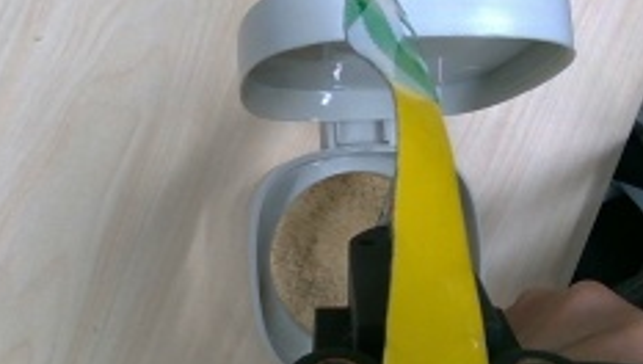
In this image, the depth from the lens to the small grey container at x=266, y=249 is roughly 18.9 cm.
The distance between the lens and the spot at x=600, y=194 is 31.1 cm.
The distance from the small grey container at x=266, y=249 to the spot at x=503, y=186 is 15.8 cm.
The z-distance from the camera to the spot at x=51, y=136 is 27.3 cm.
